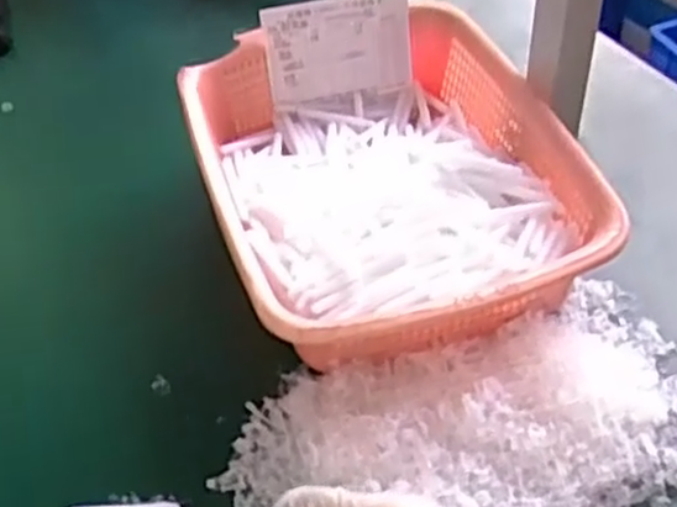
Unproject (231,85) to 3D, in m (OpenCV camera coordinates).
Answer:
(-0.077, -0.122, 0.645)

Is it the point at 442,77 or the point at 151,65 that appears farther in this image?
the point at 151,65

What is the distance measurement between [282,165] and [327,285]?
13.9 cm

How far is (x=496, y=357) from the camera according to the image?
488 mm

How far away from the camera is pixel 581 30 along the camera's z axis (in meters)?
0.555

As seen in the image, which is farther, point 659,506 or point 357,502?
point 659,506

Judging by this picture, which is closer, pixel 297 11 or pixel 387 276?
pixel 387 276

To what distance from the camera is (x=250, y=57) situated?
25.19 inches

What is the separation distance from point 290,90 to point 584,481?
0.360 metres

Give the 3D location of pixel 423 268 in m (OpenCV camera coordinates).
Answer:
(0.048, 0.008, 0.501)

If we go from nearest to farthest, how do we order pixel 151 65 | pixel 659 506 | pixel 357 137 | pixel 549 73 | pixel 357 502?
pixel 357 502 → pixel 659 506 → pixel 549 73 → pixel 357 137 → pixel 151 65

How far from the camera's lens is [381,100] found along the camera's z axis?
26.47 inches

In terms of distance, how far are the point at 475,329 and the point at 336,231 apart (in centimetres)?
10.3

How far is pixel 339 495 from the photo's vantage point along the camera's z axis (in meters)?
0.340

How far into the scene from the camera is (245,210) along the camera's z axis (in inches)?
22.50

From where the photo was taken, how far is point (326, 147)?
627 mm

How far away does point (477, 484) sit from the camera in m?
0.437

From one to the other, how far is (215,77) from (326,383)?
25.9 cm

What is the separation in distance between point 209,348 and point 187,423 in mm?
57

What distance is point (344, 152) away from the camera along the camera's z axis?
623 mm

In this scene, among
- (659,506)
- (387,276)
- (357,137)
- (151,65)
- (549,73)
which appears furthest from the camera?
(151,65)

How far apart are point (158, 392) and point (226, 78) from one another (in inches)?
9.50

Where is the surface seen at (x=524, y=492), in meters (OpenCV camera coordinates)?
(0.093, 0.119, 0.440)
